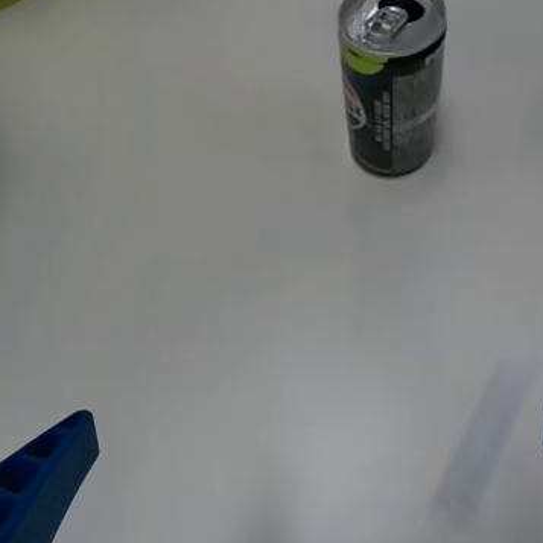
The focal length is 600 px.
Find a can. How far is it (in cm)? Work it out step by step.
Position in the image: (391, 75)
Opposite edges: (342, 77), (441, 77)
Size in the image = 441 - 342 = 99 px
Actual size ≈ 5.0 cm
Distance from the camera = focal length * actual size / size in the image = 600 * 5.0 / 99 = 30.3 cm
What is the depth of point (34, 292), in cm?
34.9
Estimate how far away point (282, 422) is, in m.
0.303
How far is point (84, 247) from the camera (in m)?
0.360
